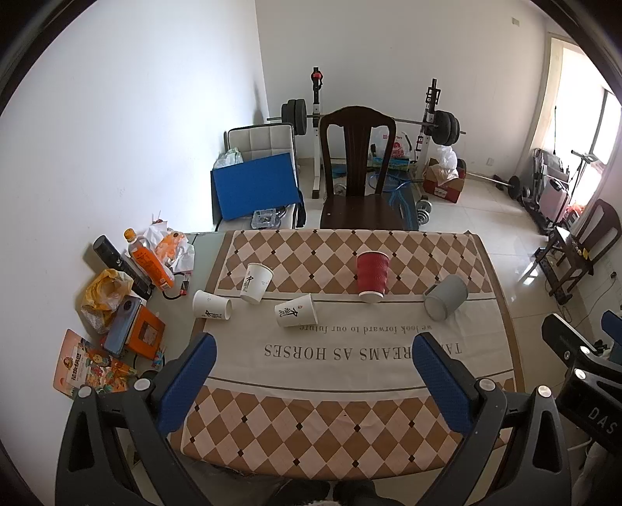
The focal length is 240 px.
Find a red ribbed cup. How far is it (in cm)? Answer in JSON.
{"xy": [372, 275], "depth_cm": 57.4}
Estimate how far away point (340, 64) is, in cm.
156.5
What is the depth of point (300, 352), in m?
0.53
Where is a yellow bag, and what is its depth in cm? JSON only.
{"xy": [107, 290], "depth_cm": 45.8}
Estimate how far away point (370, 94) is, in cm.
177.6
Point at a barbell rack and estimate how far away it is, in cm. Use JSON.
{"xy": [316, 106], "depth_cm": 166.4}
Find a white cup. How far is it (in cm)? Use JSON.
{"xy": [296, 310], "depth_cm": 52.7}
